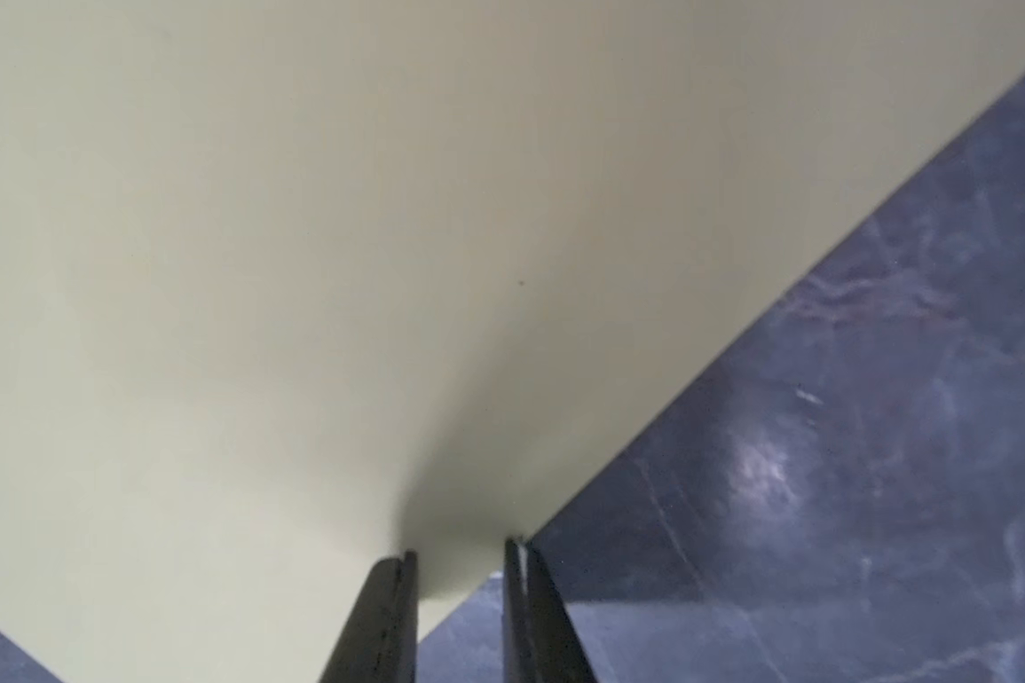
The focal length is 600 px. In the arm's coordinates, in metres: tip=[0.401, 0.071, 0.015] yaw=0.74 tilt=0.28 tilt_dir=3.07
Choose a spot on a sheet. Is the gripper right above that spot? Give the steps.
Sheet: pixel (229, 143)
Spot straight below the gripper: (460, 579)
Gap right in the image ≈ -0.034 m
Gap up in the image ≈ 0.068 m
Image right, in the arm's axes = (cos(yaw), sin(yaw)) = (cos(0.74), sin(0.74)) = (0.738, 0.674)
Image up, in the arm's axes = (-sin(yaw), cos(yaw)) = (-0.674, 0.738)
Move = gap right * image right + gap up * image up = -0.034 * (0.738, 0.674) + 0.068 * (-0.674, 0.738) = (-0.071, 0.027) m
Target = tip + move = (0.401, 0.071) + (-0.071, 0.027) = (0.330, 0.098) m
Distance to move = sqrt((-0.071)^2 + 0.027^2) = 0.076 m
Lined up (within 0.02 m)? 0.076 >= 0.02, so no
